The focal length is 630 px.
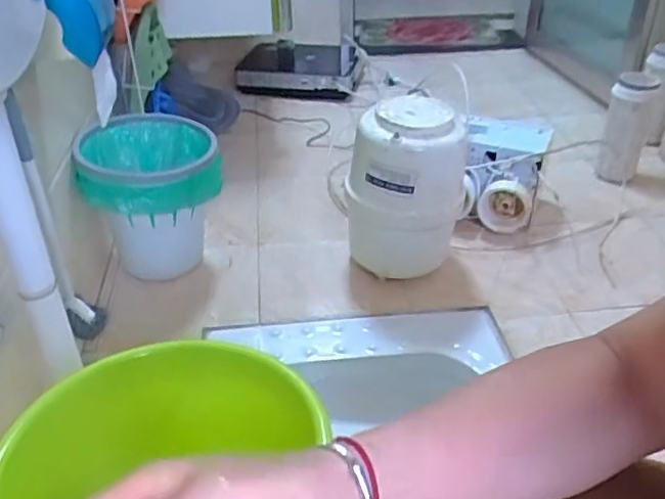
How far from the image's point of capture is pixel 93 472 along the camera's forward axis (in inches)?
25.85

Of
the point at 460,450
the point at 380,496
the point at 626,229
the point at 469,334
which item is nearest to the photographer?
the point at 380,496

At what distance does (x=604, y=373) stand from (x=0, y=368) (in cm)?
75.9

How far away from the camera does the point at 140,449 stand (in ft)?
2.187

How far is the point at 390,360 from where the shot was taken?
3.786ft

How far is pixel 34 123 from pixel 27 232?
0.384m

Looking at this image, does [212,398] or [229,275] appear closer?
[212,398]

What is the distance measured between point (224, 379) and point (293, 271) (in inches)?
27.10

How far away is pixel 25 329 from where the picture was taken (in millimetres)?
833

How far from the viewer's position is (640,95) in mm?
1551

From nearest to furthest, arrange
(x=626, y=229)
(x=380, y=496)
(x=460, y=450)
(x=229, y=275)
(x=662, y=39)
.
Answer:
(x=380, y=496) → (x=460, y=450) → (x=229, y=275) → (x=626, y=229) → (x=662, y=39)

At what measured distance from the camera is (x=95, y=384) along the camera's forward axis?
644 millimetres

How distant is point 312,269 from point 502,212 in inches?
17.64

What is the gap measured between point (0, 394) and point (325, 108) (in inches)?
52.79

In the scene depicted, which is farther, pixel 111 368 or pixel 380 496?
pixel 111 368

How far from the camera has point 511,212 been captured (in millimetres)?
1420

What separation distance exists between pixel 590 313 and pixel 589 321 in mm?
18

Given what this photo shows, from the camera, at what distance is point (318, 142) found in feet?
5.749

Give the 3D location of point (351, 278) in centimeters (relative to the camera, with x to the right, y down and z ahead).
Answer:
(3.8, 5.8, 126.6)

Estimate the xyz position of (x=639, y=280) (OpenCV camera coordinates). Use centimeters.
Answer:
(66.8, 6.8, 137.3)

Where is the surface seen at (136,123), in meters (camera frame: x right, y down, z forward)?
(-0.385, -0.248, 1.241)

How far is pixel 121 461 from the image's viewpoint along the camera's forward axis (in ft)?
2.173

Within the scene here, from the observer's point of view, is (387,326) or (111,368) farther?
(387,326)
